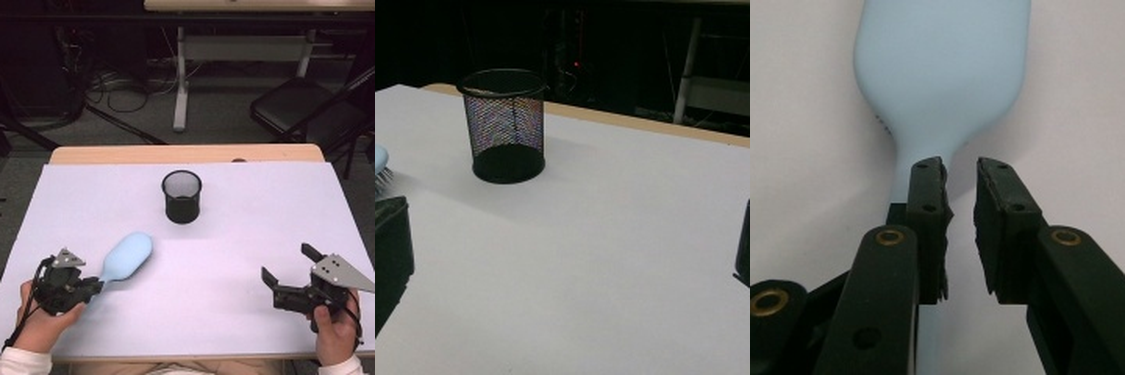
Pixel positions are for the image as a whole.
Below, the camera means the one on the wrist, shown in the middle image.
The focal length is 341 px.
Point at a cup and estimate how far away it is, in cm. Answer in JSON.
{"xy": [505, 127], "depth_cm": 32.5}
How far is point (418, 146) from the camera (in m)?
0.443
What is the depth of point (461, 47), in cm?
157.4
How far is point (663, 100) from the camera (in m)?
1.912
